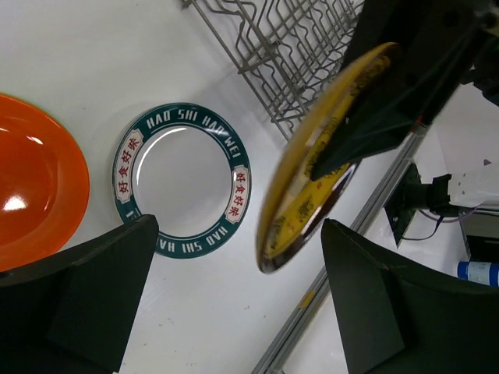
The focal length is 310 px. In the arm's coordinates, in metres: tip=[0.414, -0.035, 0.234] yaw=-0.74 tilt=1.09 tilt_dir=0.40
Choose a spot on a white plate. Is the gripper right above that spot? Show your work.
White plate: at (181, 167)
Spot straight below the gripper: (112, 214)
Error right in the picture ≈ 0.073 m
Error up in the picture ≈ 0.055 m
Picture right, in the arm's axes = (cos(yaw), sin(yaw)) = (cos(-0.74), sin(-0.74)) = (0.738, -0.674)
Picture up, in the arm's axes = (-sin(yaw), cos(yaw)) = (0.674, 0.738)
Move = error right × picture right + error up × picture up = 0.073 × (0.738, -0.674) + 0.055 × (0.674, 0.738) = (0.091, -0.009) m
Target = tip + move = (0.414, -0.035) + (0.091, -0.009) = (0.505, -0.044) m
Length of the move = √(0.091² + (-0.009)²) = 0.091 m
Lined up (within 0.02 m)? 0.091 ≥ 0.02, so no
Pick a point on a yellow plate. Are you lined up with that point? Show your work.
Yellow plate: at (299, 202)
Spot straight below the gripper: (112, 214)
Error right in the picture ≈ 0.069 m
Error up in the picture ≈ 0.012 m
Picture right, in the arm's axes = (cos(yaw), sin(yaw)) = (cos(-0.74), sin(-0.74)) = (0.738, -0.674)
Picture up, in the arm's axes = (-sin(yaw), cos(yaw)) = (0.674, 0.738)
Move = error right × picture right + error up × picture up = 0.069 × (0.738, -0.674) + 0.012 × (0.674, 0.738) = (0.059, -0.038) m
Target = tip + move = (0.414, -0.035) + (0.059, -0.038) = (0.473, -0.073) m
Length of the move = √(0.059² + (-0.038)²) = 0.070 m
Lined up (within 0.02 m)? 0.070 ≥ 0.02, so no
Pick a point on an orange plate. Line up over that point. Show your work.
Orange plate: at (44, 173)
Spot straight below the gripper: (112, 214)
Error right in the picture ≈ -0.063 m
Error up in the picture ≈ 0.037 m
Picture right, in the arm's axes = (cos(yaw), sin(yaw)) = (cos(-0.74), sin(-0.74)) = (0.738, -0.674)
Picture up, in the arm's axes = (-sin(yaw), cos(yaw)) = (0.674, 0.738)
Move = error right × picture right + error up × picture up = -0.063 × (0.738, -0.674) + 0.037 × (0.674, 0.738) = (-0.022, 0.070) m
Target = tip + move = (0.414, -0.035) + (-0.022, 0.070) = (0.392, 0.035) m
Length of the move = √((-0.022)² + 0.070²) = 0.073 m
Lined up before moving (within 0.02 m)? 0.073 ≥ 0.02, so no
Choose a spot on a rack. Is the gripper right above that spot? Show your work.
Rack: at (284, 44)
Spot straight below the gripper: (112, 214)
Error right in the picture ≈ 0.246 m
Error up in the picture ≈ 0.266 m
Picture right, in the arm's axes = (cos(yaw), sin(yaw)) = (cos(-0.74), sin(-0.74)) = (0.738, -0.674)
Picture up, in the arm's axes = (-sin(yaw), cos(yaw)) = (0.674, 0.738)
Move = error right × picture right + error up × picture up = 0.246 × (0.738, -0.674) + 0.266 × (0.674, 0.738) = (0.361, 0.031) m
Target = tip + move = (0.414, -0.035) + (0.361, 0.031) = (0.775, -0.004) m
Length of the move = √(0.361² + 0.031²) = 0.362 m
Lined up (within 0.02 m)? 0.362 ≥ 0.02, so no
